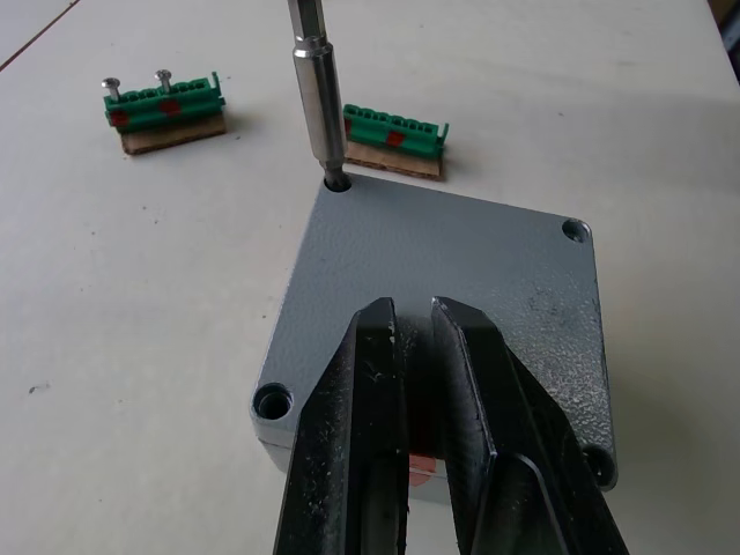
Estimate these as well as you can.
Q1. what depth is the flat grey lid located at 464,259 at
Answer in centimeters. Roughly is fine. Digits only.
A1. 11

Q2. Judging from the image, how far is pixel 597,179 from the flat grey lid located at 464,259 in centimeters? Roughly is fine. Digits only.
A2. 14

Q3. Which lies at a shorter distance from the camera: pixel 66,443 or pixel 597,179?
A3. pixel 66,443

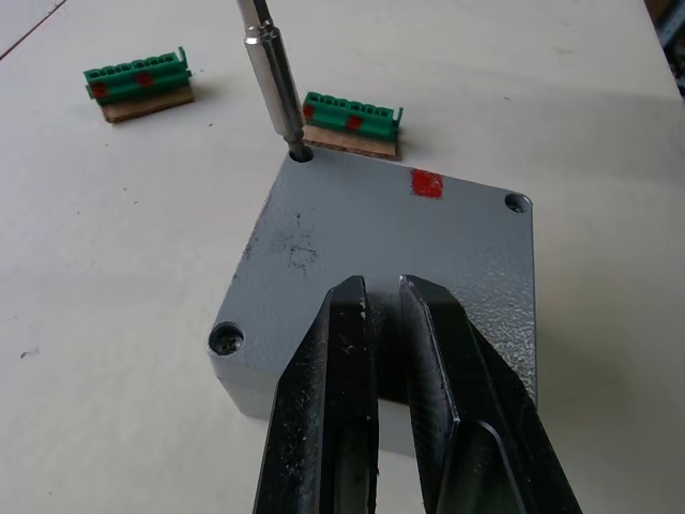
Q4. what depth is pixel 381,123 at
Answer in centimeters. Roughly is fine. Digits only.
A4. 20

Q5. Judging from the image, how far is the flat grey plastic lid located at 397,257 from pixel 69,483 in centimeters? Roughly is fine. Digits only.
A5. 12

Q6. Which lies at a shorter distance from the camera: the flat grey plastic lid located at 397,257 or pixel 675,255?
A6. flat grey plastic lid located at 397,257

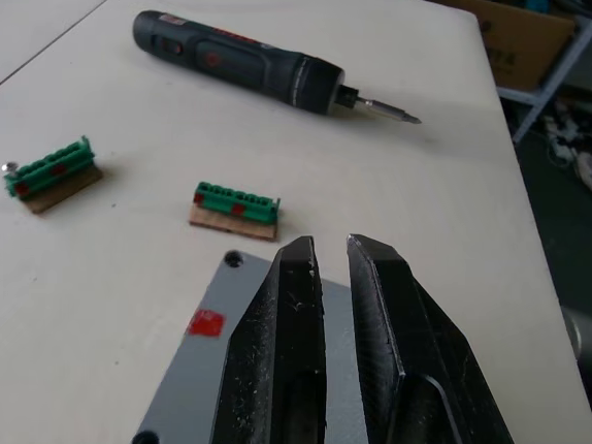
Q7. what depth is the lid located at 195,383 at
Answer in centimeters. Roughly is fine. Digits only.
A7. 13

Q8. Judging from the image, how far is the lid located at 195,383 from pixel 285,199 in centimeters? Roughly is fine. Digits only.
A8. 14

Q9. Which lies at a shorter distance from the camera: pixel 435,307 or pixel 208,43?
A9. pixel 435,307

